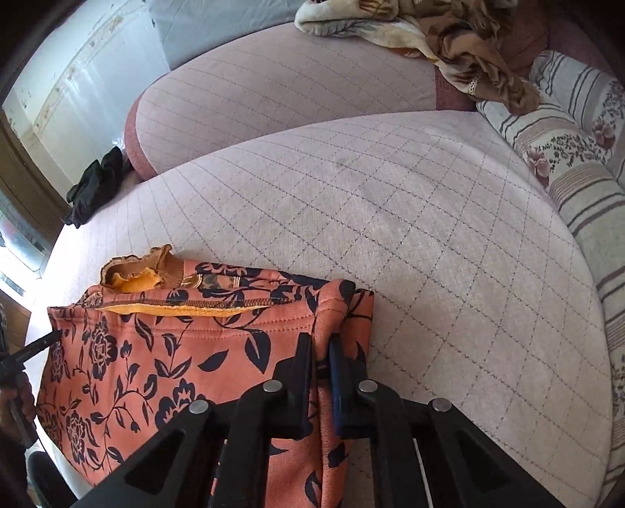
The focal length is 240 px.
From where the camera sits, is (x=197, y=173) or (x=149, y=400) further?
(x=197, y=173)

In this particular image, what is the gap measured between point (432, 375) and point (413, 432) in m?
0.078

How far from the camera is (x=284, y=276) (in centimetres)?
18.0

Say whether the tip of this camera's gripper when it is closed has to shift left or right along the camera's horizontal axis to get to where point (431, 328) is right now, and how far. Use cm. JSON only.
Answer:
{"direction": "right", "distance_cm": 7.4}

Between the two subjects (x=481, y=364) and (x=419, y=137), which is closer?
(x=481, y=364)

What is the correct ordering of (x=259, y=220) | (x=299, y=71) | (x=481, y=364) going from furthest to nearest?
(x=299, y=71) > (x=259, y=220) > (x=481, y=364)

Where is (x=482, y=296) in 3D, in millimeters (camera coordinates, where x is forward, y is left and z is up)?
(148, -119, -16)

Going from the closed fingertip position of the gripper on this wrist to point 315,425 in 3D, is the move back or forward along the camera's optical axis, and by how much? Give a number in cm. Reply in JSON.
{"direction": "back", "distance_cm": 2.8}

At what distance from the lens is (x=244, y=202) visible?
261mm

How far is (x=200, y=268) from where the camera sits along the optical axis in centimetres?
20.6

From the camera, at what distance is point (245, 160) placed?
0.316m

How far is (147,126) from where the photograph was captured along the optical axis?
0.348m

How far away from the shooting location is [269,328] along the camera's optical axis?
0.151 m

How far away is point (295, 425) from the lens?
0.216 feet

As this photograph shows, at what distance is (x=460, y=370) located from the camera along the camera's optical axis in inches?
5.05

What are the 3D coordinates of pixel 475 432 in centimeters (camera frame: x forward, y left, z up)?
(5.2, -4.9, -4.9)

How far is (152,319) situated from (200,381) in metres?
0.086

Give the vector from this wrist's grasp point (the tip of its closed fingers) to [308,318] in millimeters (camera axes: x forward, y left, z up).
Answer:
(16, 7, 10)

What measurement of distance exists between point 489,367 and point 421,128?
308mm

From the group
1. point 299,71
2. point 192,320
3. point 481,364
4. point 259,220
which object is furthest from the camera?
point 299,71

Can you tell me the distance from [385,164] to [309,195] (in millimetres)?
92

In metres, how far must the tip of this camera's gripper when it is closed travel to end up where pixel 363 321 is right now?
0.030

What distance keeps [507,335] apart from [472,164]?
0.631 ft

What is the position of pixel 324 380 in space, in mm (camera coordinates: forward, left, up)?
(110, -3, -51)

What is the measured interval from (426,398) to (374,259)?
10.8 cm

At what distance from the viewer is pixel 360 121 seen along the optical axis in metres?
0.315

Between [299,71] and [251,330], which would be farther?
[299,71]
